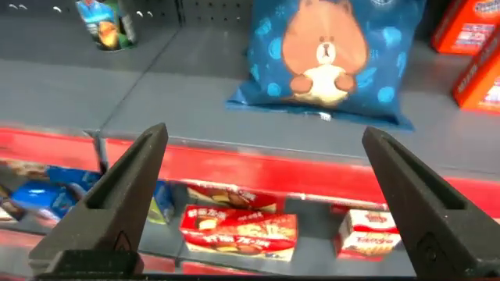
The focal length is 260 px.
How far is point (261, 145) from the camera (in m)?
0.260
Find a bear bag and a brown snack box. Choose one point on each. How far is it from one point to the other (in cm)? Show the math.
Bear bag: at (330, 45), depth ~ 23.4 cm
Brown snack box: at (223, 230), depth ~ 51.4 cm
Gap in the image plane ~ 29.8 cm
Depth gap = 51.4 - 23.4 = 28.0 cm
Distance = sqrt(gap in the image plane**2 + depth gap**2) = sqrt(29.8**2 + 28.0**2) = 40.9 cm
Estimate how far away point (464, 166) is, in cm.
23.8
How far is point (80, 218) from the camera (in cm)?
7.0
